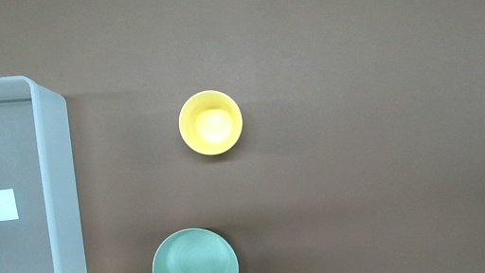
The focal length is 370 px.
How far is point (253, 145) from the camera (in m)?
0.53
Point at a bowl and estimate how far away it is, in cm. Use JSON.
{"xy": [194, 268], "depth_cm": 55.7}
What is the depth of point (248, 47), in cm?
50.9
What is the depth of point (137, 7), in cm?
50.1
